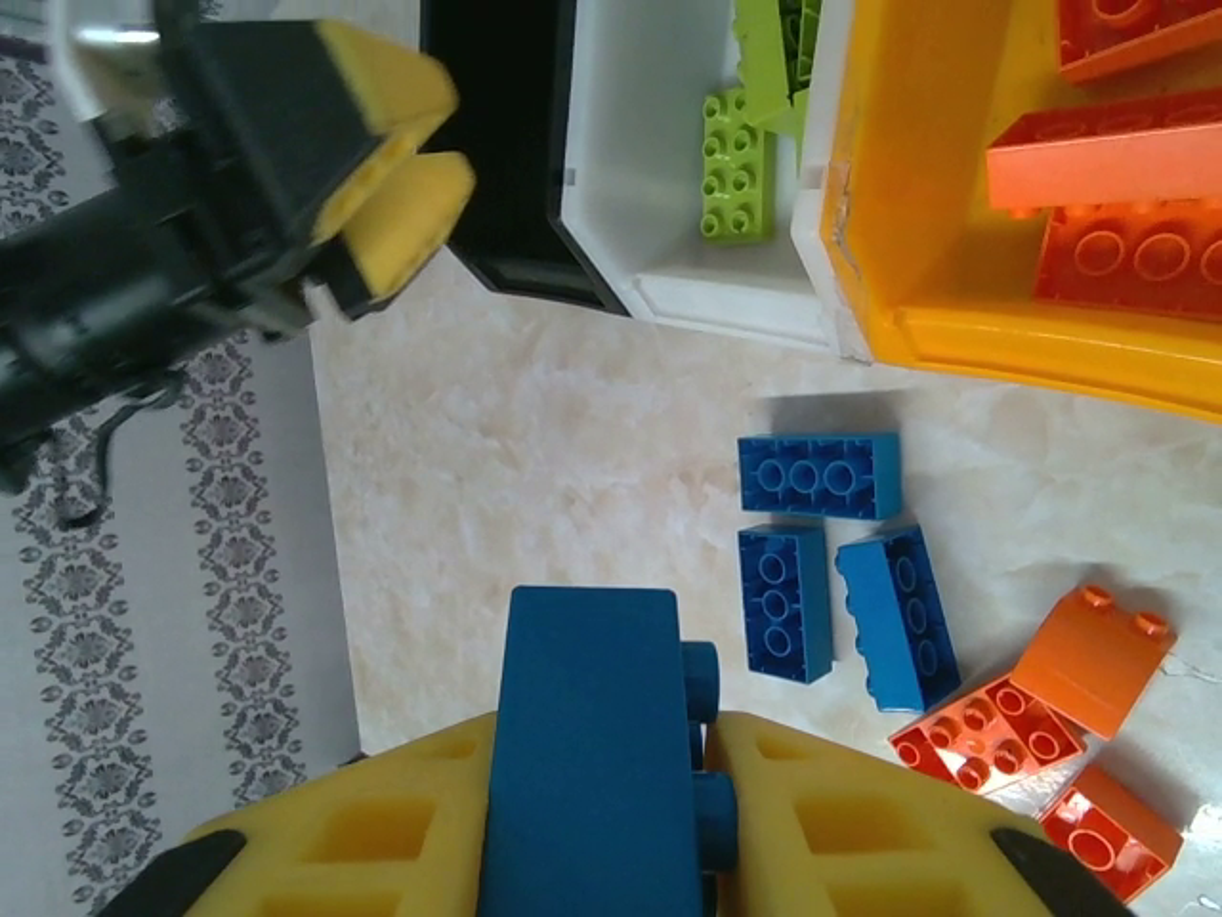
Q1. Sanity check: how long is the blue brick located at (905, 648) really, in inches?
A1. around 2.5 in

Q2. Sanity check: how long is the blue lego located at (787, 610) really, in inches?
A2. around 2.6 in

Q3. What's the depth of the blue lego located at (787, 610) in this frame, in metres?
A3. around 0.319 m

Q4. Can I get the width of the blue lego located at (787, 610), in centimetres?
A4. around 3.7 cm

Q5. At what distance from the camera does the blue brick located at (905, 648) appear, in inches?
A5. around 10.6 in

